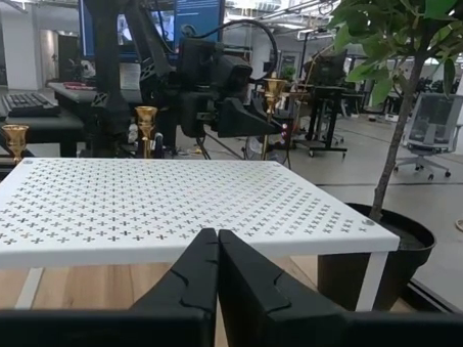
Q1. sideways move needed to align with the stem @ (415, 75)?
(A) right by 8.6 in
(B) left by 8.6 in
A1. A

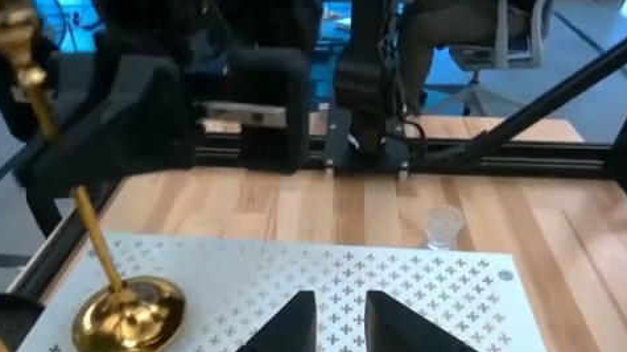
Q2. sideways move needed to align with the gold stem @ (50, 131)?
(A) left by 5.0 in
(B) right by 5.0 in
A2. A

